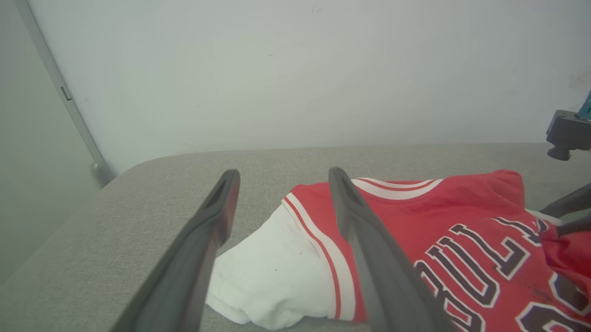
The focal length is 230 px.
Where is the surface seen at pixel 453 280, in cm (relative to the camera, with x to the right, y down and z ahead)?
(13.1, 10.0, 18.2)

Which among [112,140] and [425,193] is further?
[112,140]

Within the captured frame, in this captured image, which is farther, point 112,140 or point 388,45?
point 112,140

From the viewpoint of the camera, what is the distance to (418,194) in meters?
0.252

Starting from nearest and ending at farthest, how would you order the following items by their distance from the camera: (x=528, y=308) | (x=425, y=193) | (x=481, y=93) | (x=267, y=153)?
1. (x=528, y=308)
2. (x=425, y=193)
3. (x=267, y=153)
4. (x=481, y=93)

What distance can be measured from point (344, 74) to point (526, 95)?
50.4 centimetres

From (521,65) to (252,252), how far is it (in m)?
0.764

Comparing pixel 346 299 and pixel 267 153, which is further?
pixel 267 153

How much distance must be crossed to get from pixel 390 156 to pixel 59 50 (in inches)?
31.40

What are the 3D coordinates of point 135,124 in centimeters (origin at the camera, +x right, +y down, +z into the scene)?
(-44.5, -9.7, 61.8)

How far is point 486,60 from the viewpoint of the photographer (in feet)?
1.751

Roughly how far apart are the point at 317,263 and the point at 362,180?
11.8 cm

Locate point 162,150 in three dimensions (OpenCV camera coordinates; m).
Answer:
(-0.389, -0.027, 0.658)

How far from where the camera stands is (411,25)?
49.8cm

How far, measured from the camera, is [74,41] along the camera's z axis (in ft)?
1.656

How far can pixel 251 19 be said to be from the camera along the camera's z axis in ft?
1.612

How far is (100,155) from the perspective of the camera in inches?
26.31

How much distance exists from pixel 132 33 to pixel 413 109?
0.712 m

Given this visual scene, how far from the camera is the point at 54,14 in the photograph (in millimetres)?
473

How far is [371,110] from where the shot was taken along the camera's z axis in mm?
594

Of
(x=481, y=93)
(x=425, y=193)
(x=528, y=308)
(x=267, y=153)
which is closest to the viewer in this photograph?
(x=528, y=308)

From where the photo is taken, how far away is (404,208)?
0.246 m

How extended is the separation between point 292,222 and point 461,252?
15.7 cm
